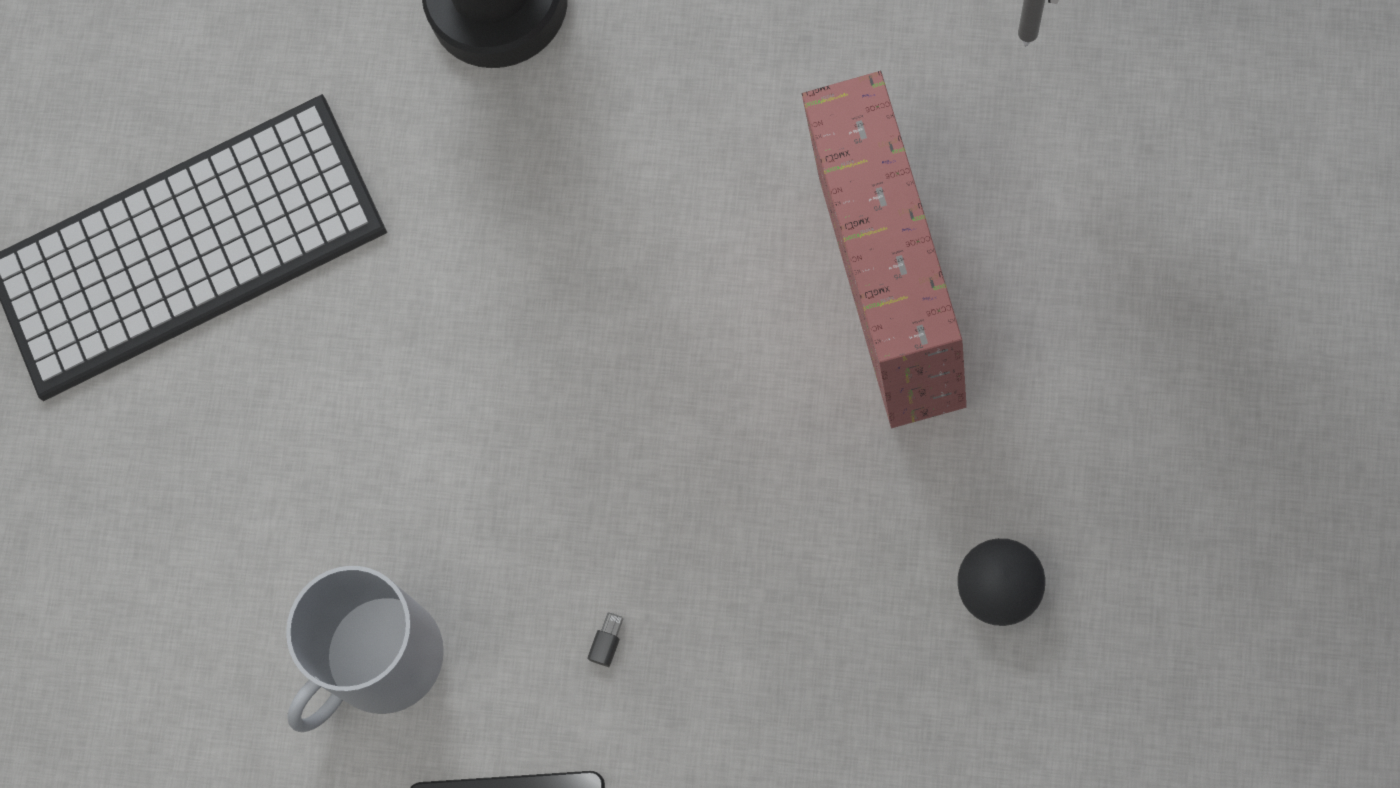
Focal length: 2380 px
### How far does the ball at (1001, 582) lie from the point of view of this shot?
approximately 5.5 ft

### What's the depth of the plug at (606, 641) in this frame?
approximately 5.7 ft

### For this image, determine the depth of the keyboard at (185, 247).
approximately 6.1 ft

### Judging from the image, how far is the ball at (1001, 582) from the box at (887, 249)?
approximately 0.8 ft

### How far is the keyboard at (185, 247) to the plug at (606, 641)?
approximately 1.5 ft

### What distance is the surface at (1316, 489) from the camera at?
approximately 5.7 ft

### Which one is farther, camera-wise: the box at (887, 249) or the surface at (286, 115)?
the surface at (286, 115)

